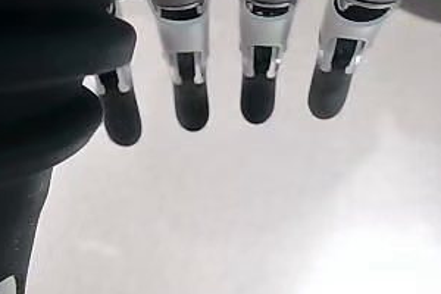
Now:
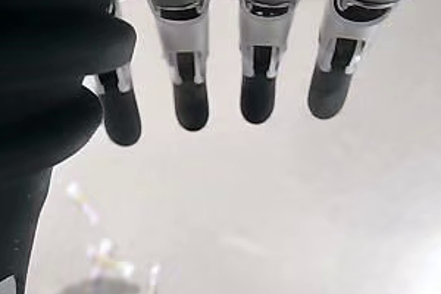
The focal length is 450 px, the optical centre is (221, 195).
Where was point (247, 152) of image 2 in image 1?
[96, 165]
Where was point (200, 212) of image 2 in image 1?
[47, 227]
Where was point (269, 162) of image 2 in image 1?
[119, 174]
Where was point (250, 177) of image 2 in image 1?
[99, 189]
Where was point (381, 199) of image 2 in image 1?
[224, 206]
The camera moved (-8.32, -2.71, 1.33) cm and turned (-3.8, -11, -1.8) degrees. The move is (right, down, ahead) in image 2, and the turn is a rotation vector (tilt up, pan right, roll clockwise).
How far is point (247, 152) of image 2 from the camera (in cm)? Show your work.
In image 1: (96, 165)
Lens distortion: small
Without the rotation = (96, 165) rotated by (3.8, 11, 1.8) degrees = (186, 134)
Disparity in x = 186 - 247 = -61 px
Pixels from centre = 186 - 221 = -35 px
Depth = (focal length × move right - pixels from centre × move ahead) / disparity = (450 × (-8.32) - (-35) × 1.33) / (-61) = (-3744 - (-46.55)) / (-61) = -3697.45 / (-61) = 60.6 cm
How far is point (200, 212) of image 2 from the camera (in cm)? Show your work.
In image 1: (47, 227)
Lens distortion: small
Without the rotation = (47, 227) rotated by (3.8, 11, 1.8) degrees = (140, 192)
Disparity in x = 140 - 200 = -60 px
Pixels from centre = 140 - 221 = -81 px
Depth = (focal length × move right - pixels from centre × move ahead) / disparity = (450 × (-8.32) - (-81) × 1.33) / (-60) = (-3744 - (-107.73)) / (-60) = -3636.27 / (-60) = 60.6 cm
